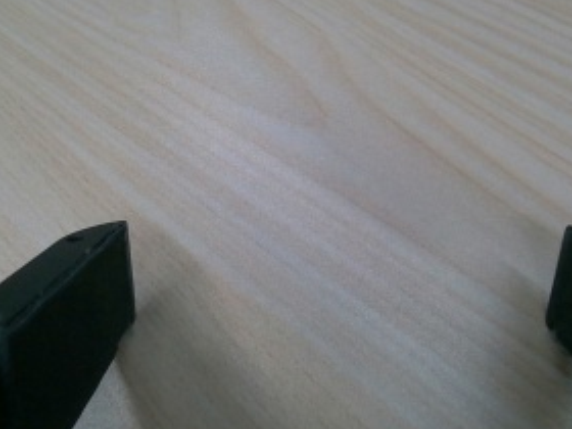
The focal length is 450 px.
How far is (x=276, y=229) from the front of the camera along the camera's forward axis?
10.7 centimetres

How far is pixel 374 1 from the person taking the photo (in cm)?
14.3

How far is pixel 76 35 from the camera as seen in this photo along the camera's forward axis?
0.138 metres

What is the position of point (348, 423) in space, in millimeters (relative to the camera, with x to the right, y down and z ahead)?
(12, 41, 88)

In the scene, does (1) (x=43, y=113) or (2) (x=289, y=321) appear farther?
(1) (x=43, y=113)

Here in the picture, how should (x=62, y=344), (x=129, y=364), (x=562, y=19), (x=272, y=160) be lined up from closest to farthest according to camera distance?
(x=62, y=344), (x=129, y=364), (x=272, y=160), (x=562, y=19)

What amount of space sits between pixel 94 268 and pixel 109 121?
66mm

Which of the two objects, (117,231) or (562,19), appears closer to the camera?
(117,231)

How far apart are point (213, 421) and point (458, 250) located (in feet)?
0.216

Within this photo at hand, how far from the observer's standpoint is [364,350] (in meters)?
0.094

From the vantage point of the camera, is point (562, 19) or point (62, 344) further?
point (562, 19)

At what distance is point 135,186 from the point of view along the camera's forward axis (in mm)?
113

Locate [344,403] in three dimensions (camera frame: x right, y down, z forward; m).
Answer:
(0.012, 0.038, 0.090)

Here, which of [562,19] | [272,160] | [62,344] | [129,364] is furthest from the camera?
[562,19]

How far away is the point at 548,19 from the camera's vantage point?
137 millimetres

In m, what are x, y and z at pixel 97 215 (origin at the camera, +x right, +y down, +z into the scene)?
(-0.046, 0.000, 0.110)

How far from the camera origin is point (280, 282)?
10.1 centimetres

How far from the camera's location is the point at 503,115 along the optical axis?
0.121 meters

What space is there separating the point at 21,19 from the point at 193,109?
70 mm

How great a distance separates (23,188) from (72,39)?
0.174 feet

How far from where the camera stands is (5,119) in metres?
0.124

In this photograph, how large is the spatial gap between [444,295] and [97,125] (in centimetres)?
10.0
